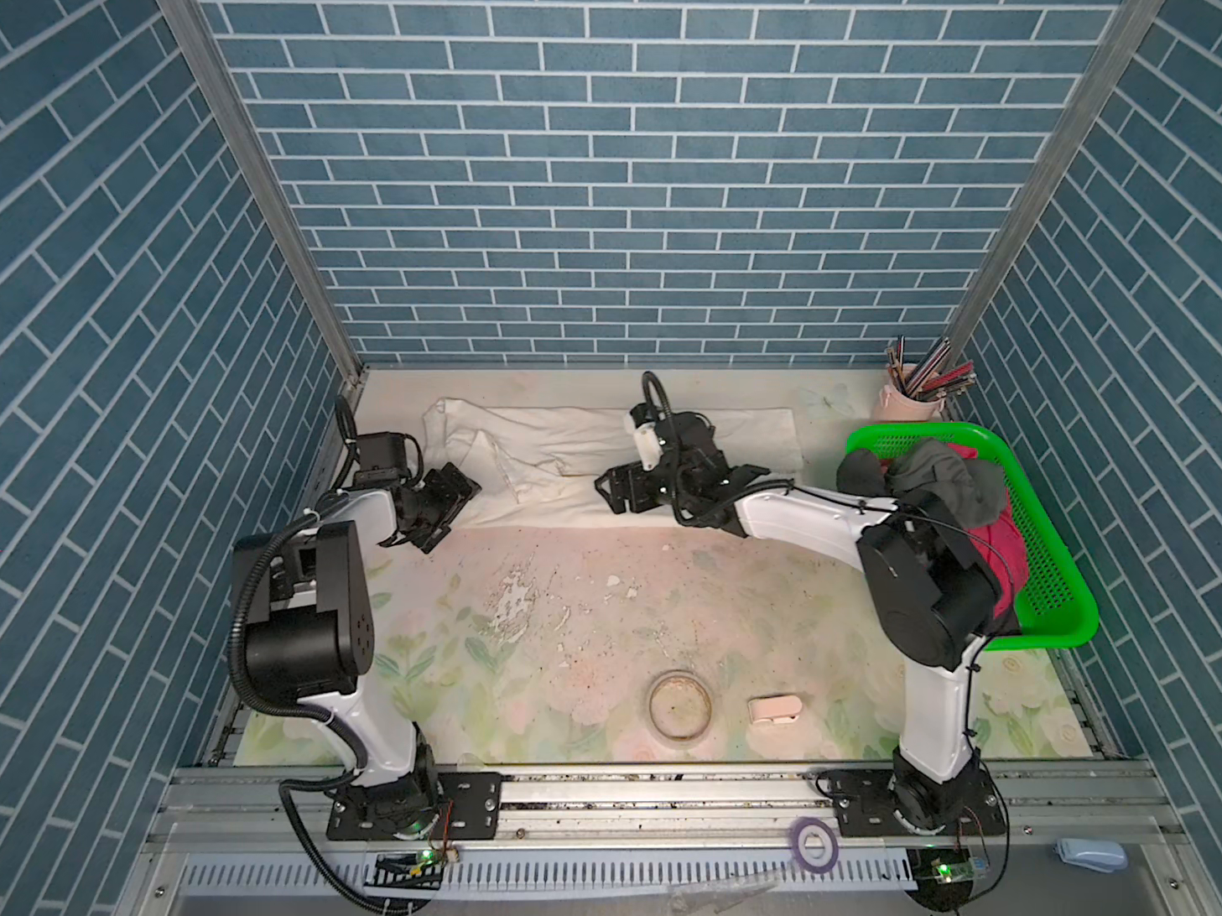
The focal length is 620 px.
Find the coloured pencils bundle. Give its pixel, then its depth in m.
(929, 374), 1.071 m
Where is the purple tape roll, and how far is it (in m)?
(802, 829), 0.730 m
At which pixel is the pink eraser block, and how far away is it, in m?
(763, 709), 0.799 m
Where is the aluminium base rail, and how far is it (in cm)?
(760, 806), 76.7 cm
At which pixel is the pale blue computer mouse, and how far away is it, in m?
(1098, 854), 0.706 m
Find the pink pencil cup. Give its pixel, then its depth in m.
(891, 405), 1.065 m
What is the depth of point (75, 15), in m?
0.64
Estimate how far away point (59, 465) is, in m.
0.62
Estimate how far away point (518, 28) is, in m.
0.80
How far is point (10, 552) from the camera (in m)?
0.56
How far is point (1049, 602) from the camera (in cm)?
88.0
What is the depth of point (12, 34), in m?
0.56
